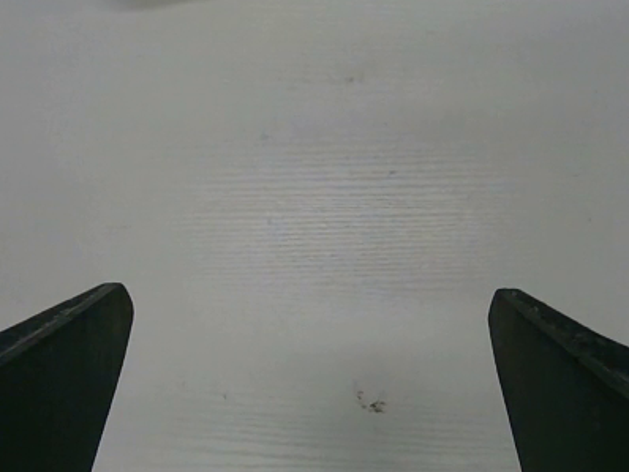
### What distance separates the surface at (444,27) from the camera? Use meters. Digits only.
0.353

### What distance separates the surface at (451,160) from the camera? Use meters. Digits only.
0.345

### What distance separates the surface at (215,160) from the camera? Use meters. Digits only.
0.359

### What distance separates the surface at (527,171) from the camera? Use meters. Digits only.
0.340

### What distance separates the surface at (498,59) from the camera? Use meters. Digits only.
0.348

